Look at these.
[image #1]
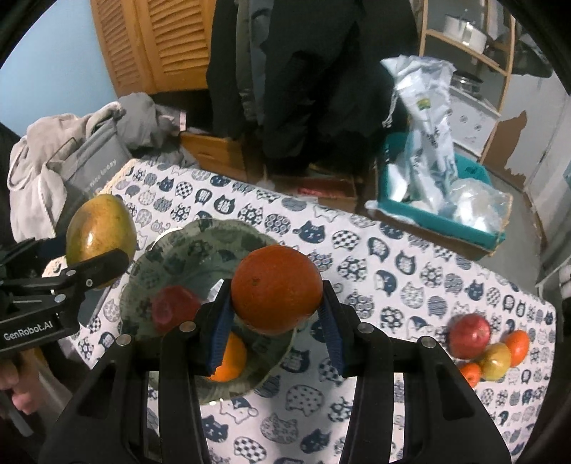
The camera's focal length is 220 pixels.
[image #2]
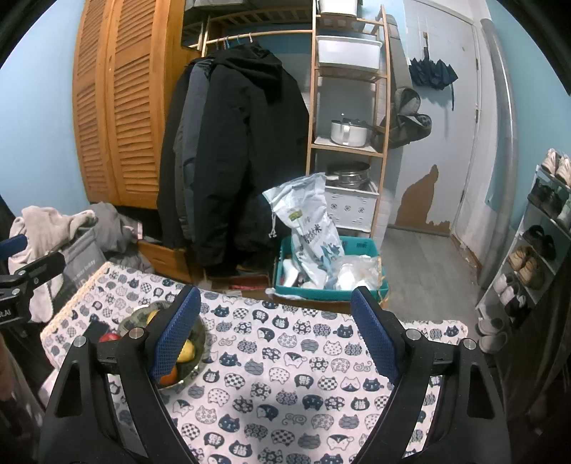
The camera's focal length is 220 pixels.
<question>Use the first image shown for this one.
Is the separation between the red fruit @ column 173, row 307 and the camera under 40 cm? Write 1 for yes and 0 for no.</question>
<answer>1</answer>
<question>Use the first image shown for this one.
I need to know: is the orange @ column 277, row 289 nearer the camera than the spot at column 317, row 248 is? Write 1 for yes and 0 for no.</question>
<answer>1</answer>
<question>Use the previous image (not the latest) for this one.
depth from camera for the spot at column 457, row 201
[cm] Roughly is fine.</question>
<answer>roughly 37 cm</answer>
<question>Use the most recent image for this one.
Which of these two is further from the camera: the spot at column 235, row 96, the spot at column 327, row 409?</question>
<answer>the spot at column 235, row 96</answer>
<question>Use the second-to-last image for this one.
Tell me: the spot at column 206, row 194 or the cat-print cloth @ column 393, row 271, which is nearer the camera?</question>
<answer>the cat-print cloth @ column 393, row 271</answer>
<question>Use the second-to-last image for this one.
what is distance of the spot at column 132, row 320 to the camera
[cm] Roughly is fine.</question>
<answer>roughly 26 cm</answer>
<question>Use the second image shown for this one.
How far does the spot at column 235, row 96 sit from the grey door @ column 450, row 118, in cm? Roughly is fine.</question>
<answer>roughly 156 cm</answer>
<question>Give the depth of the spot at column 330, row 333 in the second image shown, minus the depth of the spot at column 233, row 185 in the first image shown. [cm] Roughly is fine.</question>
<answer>8 cm</answer>
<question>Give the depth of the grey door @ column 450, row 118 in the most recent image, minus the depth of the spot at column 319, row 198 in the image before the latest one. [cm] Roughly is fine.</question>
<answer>42 cm</answer>
